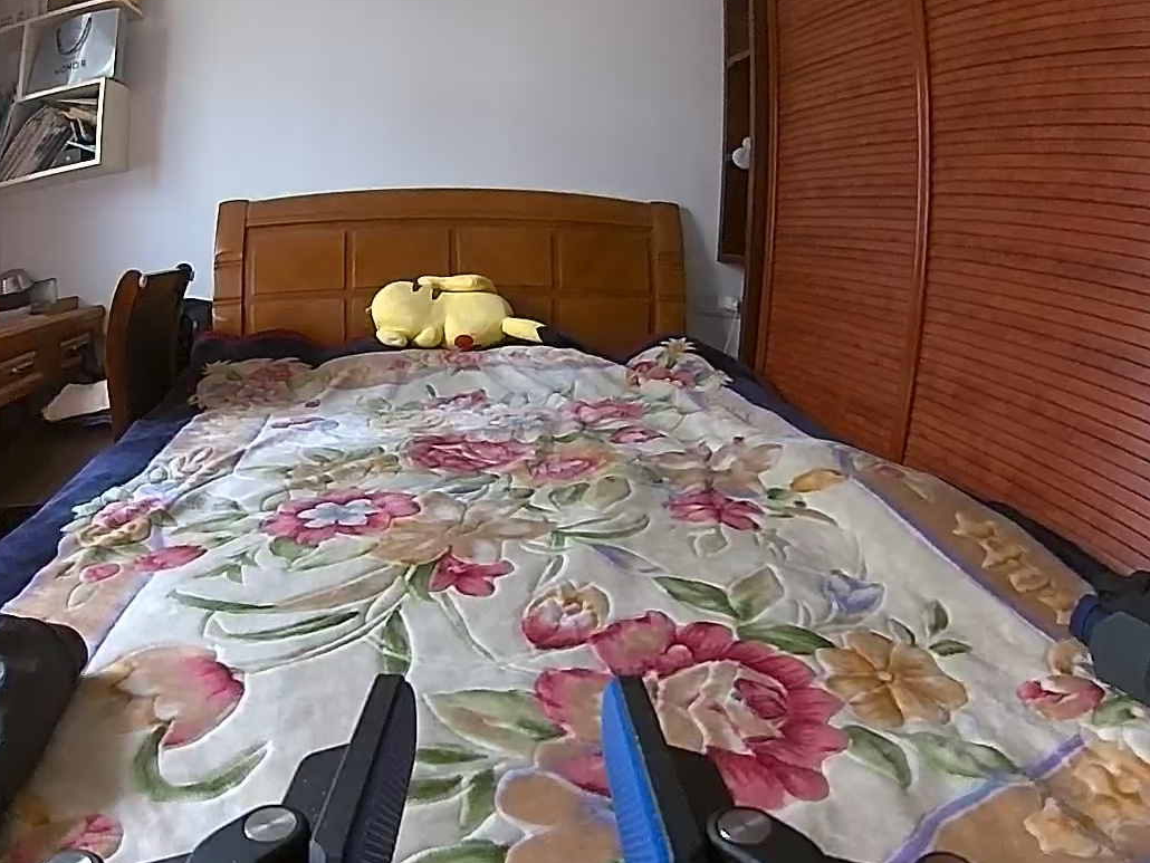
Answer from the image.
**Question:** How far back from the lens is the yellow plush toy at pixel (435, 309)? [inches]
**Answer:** 62.4

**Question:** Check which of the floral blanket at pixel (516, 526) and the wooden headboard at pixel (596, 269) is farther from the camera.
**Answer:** wooden headboard

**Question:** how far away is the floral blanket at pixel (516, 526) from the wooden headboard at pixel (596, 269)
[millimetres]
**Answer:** 1197

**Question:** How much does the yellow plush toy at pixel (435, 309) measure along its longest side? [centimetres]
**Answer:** 33.1

